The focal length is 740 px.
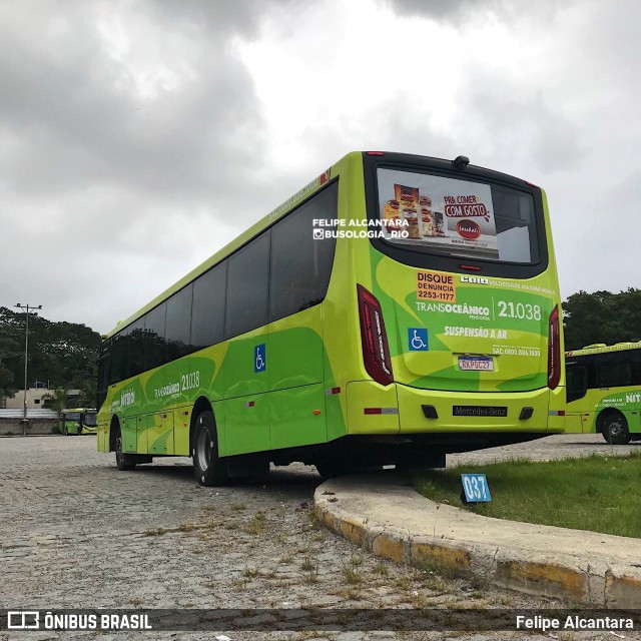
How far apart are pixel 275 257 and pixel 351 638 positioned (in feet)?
20.1

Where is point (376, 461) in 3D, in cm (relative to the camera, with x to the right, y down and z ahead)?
(71, 179, 947)

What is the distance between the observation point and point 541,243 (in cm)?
877

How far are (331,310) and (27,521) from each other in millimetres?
3832

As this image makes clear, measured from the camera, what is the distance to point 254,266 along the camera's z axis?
32.4 feet

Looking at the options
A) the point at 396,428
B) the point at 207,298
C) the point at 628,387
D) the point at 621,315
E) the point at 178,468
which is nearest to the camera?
the point at 396,428

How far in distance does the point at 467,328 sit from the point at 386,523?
284 cm

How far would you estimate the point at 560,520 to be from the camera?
6.15 meters

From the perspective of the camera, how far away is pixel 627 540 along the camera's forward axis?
15.6 ft

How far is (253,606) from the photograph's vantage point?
4.24 metres

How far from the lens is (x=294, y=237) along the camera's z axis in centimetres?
880

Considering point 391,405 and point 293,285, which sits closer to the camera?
point 391,405

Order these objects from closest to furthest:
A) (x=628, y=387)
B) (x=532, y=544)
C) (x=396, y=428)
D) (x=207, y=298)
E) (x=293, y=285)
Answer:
(x=532, y=544) < (x=396, y=428) < (x=293, y=285) < (x=207, y=298) < (x=628, y=387)

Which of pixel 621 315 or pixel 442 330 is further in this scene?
pixel 621 315

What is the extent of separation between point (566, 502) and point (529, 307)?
88.0 inches

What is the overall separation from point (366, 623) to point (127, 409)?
12928 millimetres

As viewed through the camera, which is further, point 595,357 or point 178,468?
point 595,357

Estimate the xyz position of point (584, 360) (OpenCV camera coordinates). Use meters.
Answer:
(8.69, 1.30, 24.53)

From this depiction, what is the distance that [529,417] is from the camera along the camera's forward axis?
8.05 meters

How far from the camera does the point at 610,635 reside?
360cm

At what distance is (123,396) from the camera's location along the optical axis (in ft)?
54.1

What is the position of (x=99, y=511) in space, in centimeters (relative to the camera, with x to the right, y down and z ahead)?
(-249, 215, 840)

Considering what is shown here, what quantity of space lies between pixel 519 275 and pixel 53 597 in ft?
19.3
